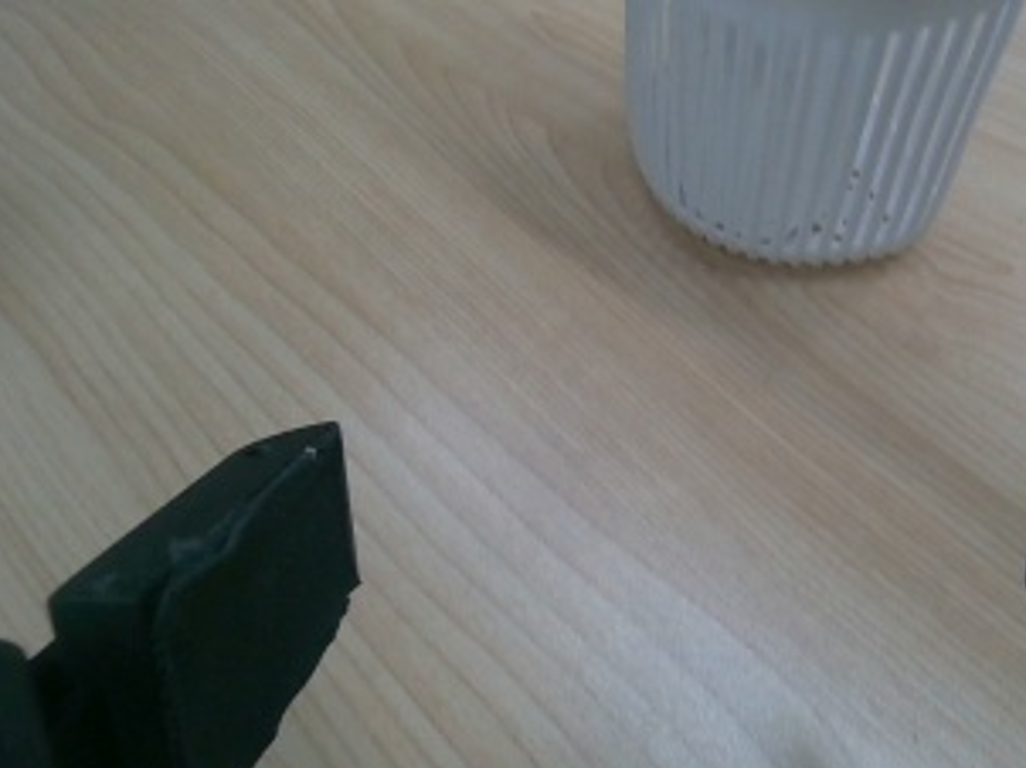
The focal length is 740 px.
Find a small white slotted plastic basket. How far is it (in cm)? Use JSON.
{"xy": [803, 96], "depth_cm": 17.8}
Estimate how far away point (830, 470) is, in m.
0.191
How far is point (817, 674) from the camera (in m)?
0.161
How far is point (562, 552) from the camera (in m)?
0.178
